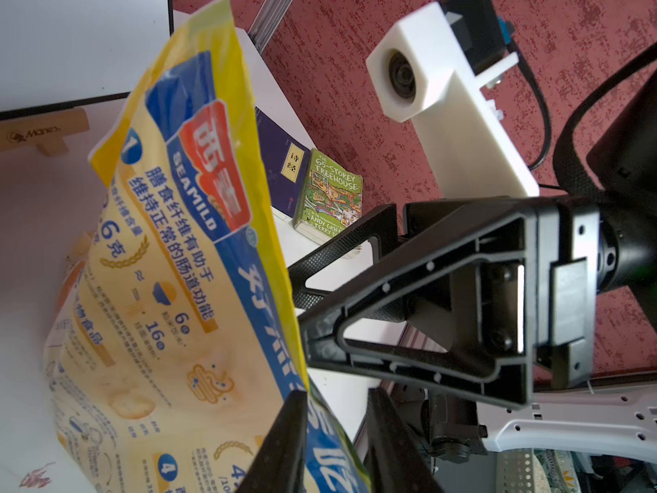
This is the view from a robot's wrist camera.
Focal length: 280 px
Checking: how far is the surface at x=247, y=81 from my camera right now? I need it in centimetres. Number only.
8.8
quick q: the surface at x=557, y=213 under 14cm from the cam? (yes/no)
Yes.
How far off is the surface at x=517, y=210 from whoever took this picture? I need it in centimetres. Number only.
8.2
